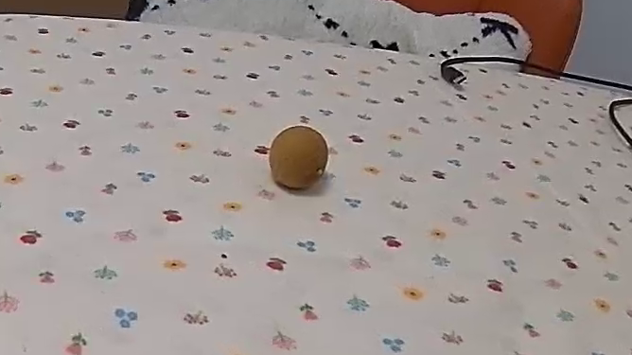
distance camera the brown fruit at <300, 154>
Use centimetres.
29.8 centimetres
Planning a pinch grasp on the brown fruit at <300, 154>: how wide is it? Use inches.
1.0 inches
